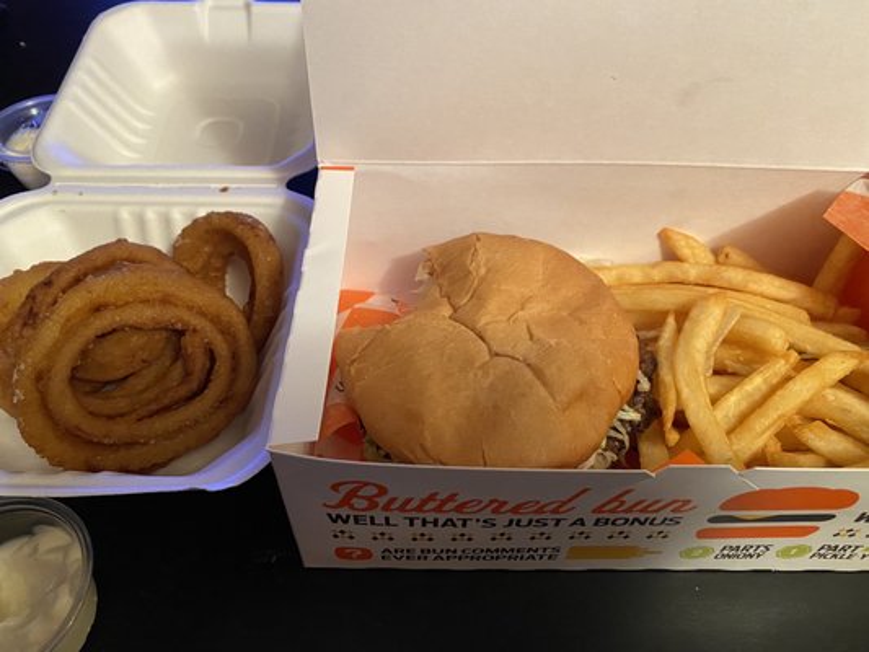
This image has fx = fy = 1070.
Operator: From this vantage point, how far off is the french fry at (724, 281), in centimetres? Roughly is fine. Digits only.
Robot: 39
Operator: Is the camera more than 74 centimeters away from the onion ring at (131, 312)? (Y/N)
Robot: N
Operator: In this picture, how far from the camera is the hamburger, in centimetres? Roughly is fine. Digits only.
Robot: 34
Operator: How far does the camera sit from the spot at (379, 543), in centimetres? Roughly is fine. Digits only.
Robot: 34
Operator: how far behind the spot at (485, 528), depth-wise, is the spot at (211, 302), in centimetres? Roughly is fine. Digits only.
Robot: 6
